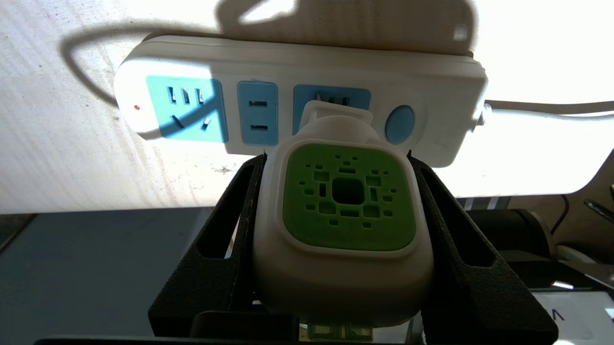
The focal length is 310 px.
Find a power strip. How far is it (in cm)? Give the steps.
Pixel: (214, 92)
Edge pixels: (114, 88), (479, 114)
Size in pixels = √((479 - 114)² + (114 - 88)²) = 366 px
Actual size ≈ 17.6 cm
Distance from the camera = focal length × actual size / size in pixels = 310 × 17.6 / 366 = 14.9 cm
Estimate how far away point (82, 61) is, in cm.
15.9
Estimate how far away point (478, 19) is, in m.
0.140
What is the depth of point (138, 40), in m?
0.151
